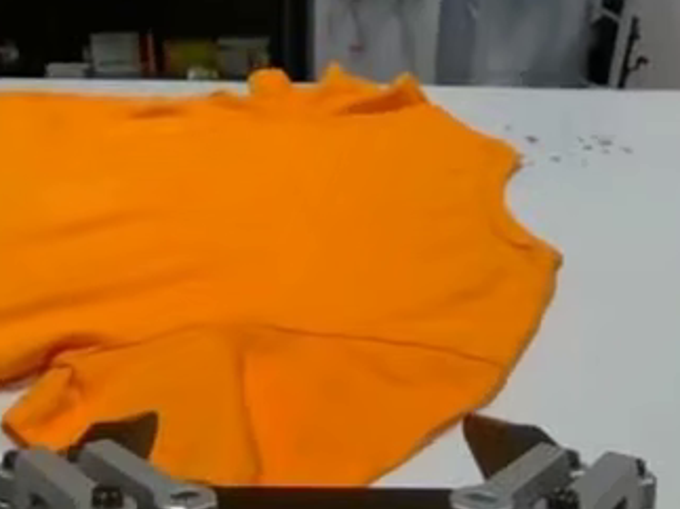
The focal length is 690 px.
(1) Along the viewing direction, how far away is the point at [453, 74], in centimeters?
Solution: Around 179.2 cm.
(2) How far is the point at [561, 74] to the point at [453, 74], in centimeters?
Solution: approx 45.9 cm
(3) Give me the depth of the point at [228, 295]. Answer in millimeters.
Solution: Somewhere near 352 mm.
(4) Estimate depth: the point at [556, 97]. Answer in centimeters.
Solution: Somewhere near 66.5 cm.
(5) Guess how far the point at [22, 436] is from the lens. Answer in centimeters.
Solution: Approximately 25.5 cm.
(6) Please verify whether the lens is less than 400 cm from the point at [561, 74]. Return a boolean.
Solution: True
